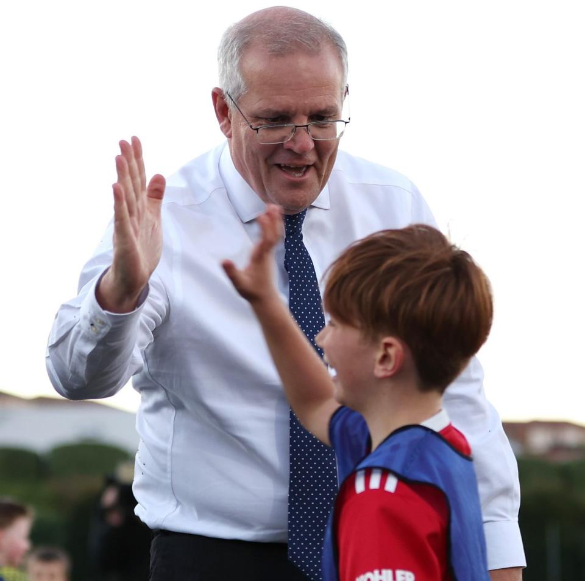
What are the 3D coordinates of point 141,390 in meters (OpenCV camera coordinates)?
(-0.42, 0.28, 3.02)

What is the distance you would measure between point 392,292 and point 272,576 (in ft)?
3.39

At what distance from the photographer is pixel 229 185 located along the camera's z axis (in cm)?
309

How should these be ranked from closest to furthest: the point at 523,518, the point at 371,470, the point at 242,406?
1. the point at 371,470
2. the point at 242,406
3. the point at 523,518

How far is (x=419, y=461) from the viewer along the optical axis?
199cm

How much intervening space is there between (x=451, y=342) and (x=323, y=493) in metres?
0.79

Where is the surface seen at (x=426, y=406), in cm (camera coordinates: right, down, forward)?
(27, 23, 214)

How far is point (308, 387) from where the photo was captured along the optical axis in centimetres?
240

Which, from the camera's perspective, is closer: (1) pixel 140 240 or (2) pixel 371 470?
(2) pixel 371 470

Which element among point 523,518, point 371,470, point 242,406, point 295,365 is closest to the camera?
point 371,470

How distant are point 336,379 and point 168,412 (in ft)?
2.67

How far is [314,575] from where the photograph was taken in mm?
2684

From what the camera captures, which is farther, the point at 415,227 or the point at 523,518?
the point at 523,518

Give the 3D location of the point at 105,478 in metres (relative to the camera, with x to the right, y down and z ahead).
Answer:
(-1.91, 1.93, 11.09)

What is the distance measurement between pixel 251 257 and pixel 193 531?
3.22ft

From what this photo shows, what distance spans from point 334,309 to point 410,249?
19 centimetres

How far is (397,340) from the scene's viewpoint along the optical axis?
2.11 meters

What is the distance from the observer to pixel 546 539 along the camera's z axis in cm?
1581

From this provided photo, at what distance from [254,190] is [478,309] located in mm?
1072

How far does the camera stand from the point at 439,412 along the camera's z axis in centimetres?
215

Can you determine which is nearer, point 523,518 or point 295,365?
point 295,365

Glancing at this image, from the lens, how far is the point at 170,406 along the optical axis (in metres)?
2.91

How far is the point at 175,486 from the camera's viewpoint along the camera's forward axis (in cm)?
286
